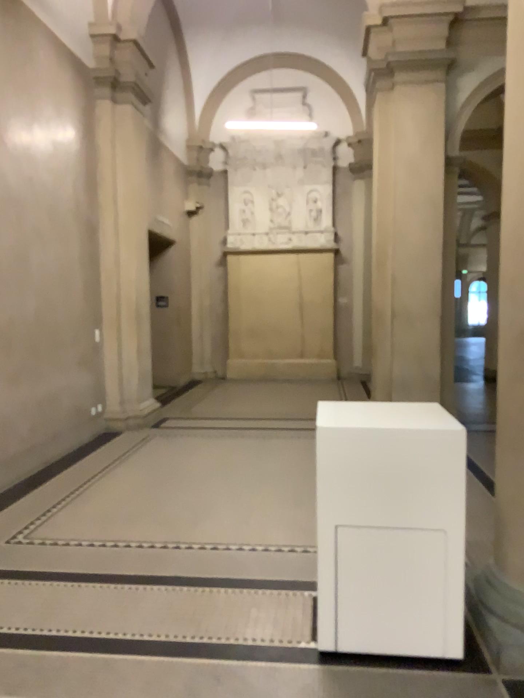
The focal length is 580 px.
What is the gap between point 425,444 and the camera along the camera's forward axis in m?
2.34

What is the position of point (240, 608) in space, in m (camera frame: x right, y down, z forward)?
(-0.11, 1.28, 2.83)

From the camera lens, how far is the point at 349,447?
237 cm

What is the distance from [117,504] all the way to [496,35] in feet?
12.3

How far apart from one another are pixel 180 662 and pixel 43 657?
1.90 feet

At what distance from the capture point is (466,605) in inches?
102

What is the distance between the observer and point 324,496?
7.86 ft

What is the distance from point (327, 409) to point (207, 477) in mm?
2563

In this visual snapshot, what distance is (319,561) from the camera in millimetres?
2420

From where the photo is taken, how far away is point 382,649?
2.42 m

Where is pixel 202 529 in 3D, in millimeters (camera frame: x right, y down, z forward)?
(-404, 1204, 3812)

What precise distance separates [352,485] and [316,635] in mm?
749

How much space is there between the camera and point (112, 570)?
3.24m

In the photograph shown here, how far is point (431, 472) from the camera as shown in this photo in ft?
7.70

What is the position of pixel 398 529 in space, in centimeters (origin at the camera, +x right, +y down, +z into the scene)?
(56, 75, 238)

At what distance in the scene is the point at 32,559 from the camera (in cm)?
340
